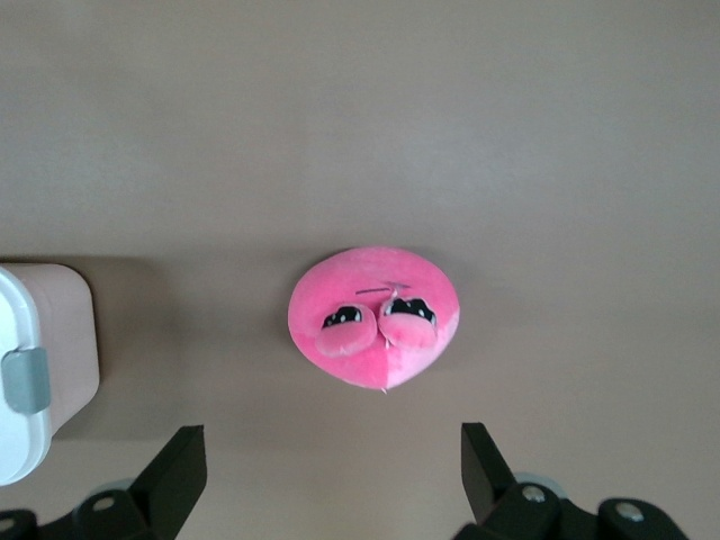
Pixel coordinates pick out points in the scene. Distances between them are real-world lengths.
**How far off is the spot at <142, 312> from the spot at <566, 386>? Roughly is fine.**
My estimate is 568 mm.

**At what distance from the camera does the spot at <615, 147> appear? Roughly is fine.**
Looks like 523 mm.

**Are the camera and the spot at <357, 437> less than 1000 mm apart?**
Yes

**Depth to the spot at <200, 302>, please. Roughly is fine.**
Estimated at 565 mm.

